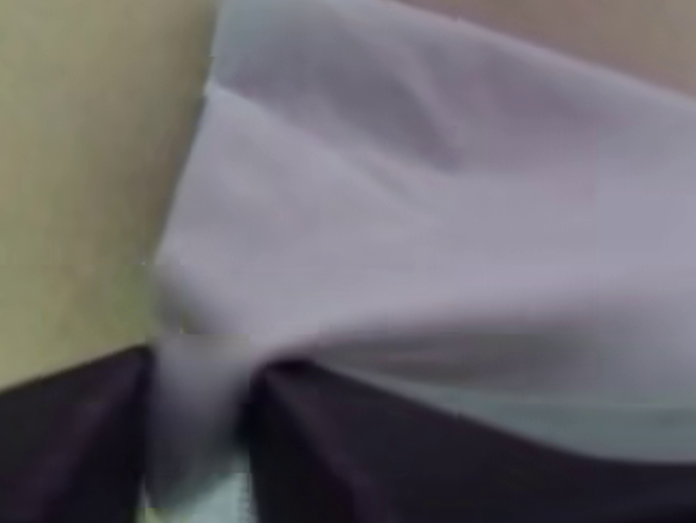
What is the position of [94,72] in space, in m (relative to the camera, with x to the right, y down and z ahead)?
(-0.053, -0.039, 0.147)

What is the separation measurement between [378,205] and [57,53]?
0.077 metres

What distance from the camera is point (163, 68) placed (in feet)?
0.502

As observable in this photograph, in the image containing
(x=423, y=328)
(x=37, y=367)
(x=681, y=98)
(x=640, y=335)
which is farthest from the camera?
(x=681, y=98)

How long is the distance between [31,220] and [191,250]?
33 millimetres

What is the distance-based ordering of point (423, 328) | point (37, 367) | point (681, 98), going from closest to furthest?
point (37, 367) → point (423, 328) → point (681, 98)

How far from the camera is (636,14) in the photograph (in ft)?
0.686

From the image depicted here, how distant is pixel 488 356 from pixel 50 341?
94 millimetres

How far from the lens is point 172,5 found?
0.512 feet

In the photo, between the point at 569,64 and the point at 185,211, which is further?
the point at 569,64

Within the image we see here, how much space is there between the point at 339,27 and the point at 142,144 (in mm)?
55

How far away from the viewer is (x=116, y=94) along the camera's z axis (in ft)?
0.487

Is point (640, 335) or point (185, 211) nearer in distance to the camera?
point (185, 211)

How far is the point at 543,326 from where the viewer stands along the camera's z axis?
17.2cm

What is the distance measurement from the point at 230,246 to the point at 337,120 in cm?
3.8

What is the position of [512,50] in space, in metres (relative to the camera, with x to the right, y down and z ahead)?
(0.044, -0.053, 0.187)

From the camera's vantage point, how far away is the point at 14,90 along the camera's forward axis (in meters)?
0.141

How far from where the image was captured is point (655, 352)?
0.186 m

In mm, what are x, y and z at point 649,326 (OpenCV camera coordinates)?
(79, 19, 185)

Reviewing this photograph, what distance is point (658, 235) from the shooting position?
19.1 centimetres

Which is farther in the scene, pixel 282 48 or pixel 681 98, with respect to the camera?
pixel 681 98

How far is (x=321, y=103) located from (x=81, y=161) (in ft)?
0.180

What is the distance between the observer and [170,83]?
0.153 m
